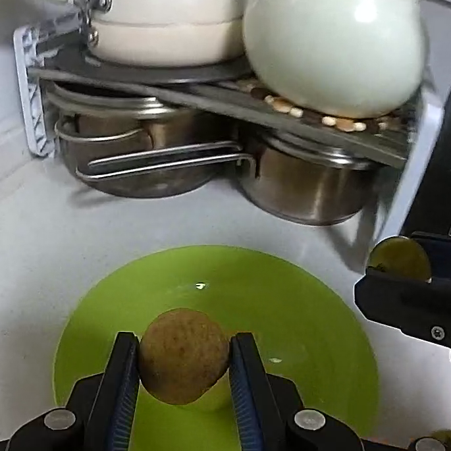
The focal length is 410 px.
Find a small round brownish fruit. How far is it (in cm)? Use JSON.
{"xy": [182, 345], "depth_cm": 10.9}
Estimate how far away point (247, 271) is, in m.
0.325
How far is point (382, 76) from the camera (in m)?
0.246
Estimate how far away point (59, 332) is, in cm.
29.3
